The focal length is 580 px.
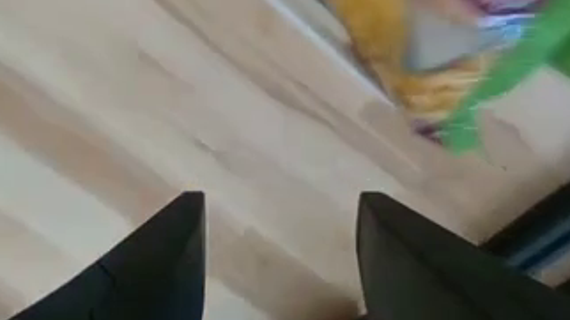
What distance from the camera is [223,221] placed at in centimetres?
32.7

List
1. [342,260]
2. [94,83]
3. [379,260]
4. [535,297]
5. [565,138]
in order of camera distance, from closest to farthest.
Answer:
[535,297]
[379,260]
[94,83]
[565,138]
[342,260]

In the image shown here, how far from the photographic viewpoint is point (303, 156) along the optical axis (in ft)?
1.006

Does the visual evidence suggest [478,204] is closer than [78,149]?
No

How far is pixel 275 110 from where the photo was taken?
292 mm

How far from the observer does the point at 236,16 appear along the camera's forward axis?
265 mm

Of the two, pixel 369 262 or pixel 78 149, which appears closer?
pixel 369 262

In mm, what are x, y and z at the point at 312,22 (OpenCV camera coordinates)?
(12, -65, 269)

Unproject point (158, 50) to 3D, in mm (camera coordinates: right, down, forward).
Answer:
(-62, -54, 272)

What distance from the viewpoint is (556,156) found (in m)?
0.312

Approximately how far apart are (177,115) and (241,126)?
0.110 feet

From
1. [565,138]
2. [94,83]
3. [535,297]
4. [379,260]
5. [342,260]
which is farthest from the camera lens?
[342,260]

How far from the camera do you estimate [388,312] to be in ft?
0.301

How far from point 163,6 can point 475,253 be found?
0.705 feet

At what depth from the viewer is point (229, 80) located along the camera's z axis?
28.2cm

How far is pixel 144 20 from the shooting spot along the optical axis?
0.866 ft

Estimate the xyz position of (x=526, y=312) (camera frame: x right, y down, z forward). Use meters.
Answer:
(0.026, 0.016, 0.066)

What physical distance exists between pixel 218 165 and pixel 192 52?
66 millimetres

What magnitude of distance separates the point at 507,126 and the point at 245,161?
135mm

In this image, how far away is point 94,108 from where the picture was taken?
0.287m

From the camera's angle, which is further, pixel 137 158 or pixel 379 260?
pixel 137 158

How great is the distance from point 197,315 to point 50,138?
0.232m

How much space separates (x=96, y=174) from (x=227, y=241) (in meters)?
0.085
